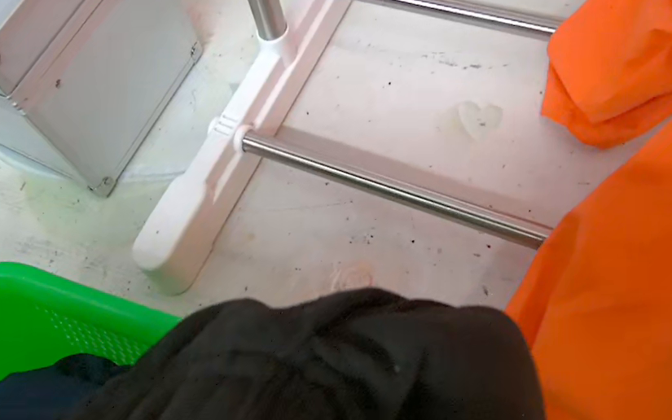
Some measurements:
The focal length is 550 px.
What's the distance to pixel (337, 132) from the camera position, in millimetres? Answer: 444
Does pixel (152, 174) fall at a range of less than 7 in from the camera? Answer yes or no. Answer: no
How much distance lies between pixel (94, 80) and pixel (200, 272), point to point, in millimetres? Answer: 153
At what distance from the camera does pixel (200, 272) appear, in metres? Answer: 0.407
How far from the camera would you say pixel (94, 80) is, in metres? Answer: 0.389
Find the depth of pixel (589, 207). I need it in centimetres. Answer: 32.5
